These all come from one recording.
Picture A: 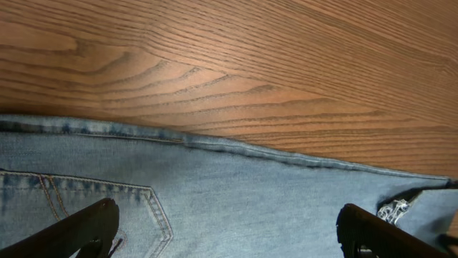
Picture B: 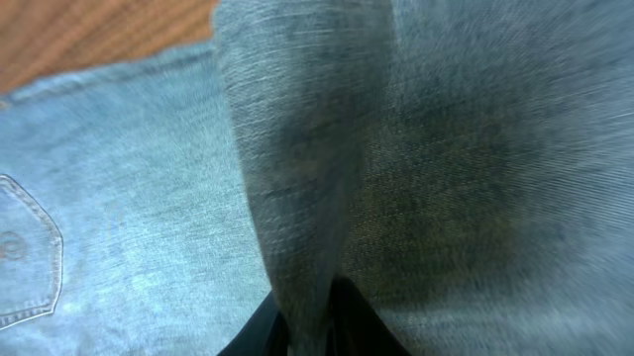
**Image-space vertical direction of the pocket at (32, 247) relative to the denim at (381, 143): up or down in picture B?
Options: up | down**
down

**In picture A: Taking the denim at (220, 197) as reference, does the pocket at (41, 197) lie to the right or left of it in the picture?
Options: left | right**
left

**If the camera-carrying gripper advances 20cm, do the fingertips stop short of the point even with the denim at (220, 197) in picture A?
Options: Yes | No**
No

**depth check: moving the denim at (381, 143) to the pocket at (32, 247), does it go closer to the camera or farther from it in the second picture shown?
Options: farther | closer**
farther

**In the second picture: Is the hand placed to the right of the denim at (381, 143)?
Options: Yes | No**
No

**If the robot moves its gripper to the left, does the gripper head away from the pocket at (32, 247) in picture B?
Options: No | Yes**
No

